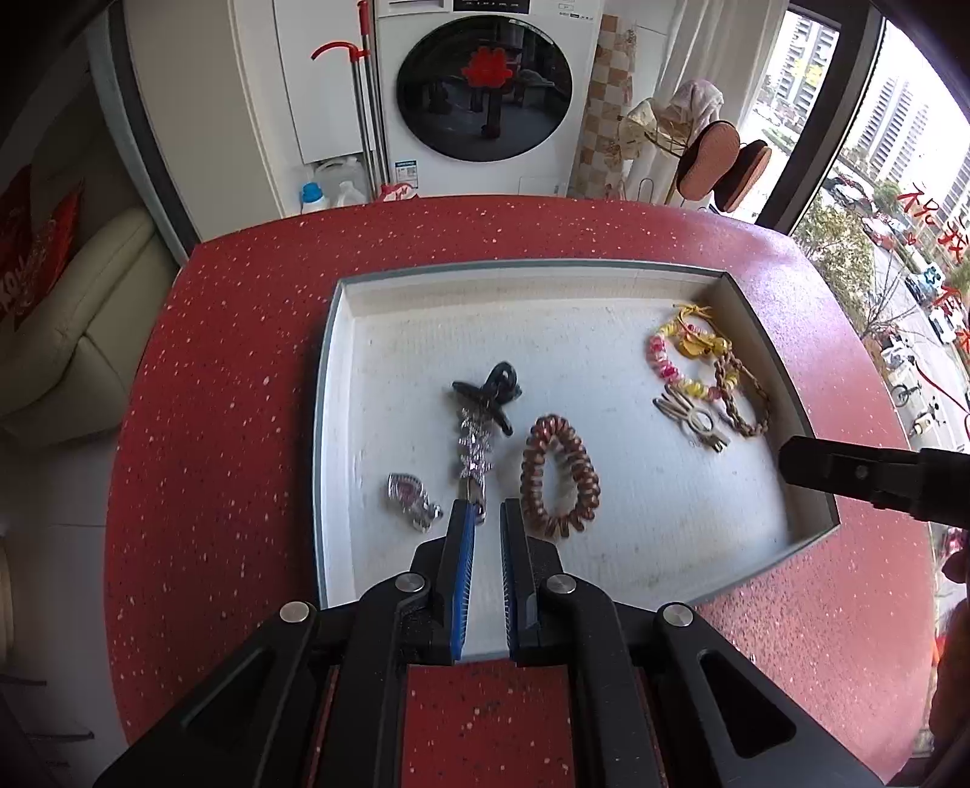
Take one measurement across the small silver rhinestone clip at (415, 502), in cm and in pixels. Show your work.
True size ≈ 3.1 cm
Endpoints: (390, 474), (432, 522)
Size in pixels = √((432 − 390)² + (522 − 474)²) = 64 px
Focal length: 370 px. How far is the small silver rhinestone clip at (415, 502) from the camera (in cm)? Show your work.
Depth = focal length × true size / size in pixels = 370 × 3.1 / 64 = 17.9 cm
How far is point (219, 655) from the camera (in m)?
0.134
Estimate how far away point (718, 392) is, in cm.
21.2
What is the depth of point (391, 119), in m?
0.780
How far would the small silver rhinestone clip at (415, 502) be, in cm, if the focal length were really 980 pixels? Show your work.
Depth = focal length × true size / size in pixels = 980 × 3.1 / 64 = 47.5 cm
